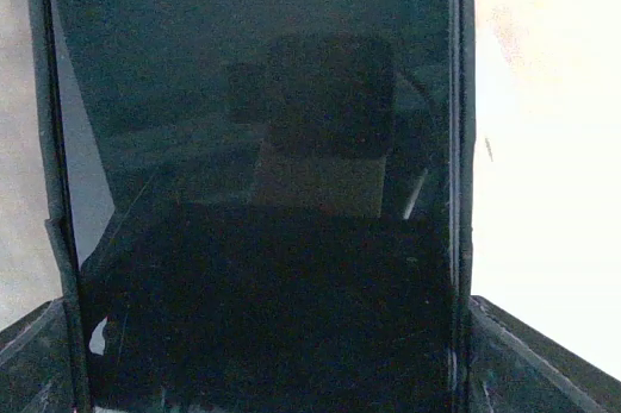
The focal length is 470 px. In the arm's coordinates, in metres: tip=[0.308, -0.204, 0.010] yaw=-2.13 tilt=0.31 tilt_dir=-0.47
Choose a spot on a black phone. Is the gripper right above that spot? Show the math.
Black phone: at (255, 74)
Going straight down, the gripper lands at: (265, 326)
Gap right in the picture ≈ -0.001 m
Gap up in the picture ≈ 0.050 m
Picture right, in the arm's axes = (cos(yaw), sin(yaw)) = (cos(-2.13), sin(-2.13)) = (-0.531, -0.848)
Picture up, in the arm's axes = (-sin(yaw), cos(yaw)) = (0.848, -0.531)
Move = gap right × picture right + gap up × picture up = -0.001 × (-0.531, -0.848) + 0.050 × (0.848, -0.531) = (0.043, -0.026) m
New position = tip + move = (0.308, -0.204) + (0.043, -0.026) = (0.351, -0.230) m
Length of the move = √(0.043² + (-0.026)²) = 0.050 m
Lined up (within 0.02 m)? 0.050 ≥ 0.02, so no
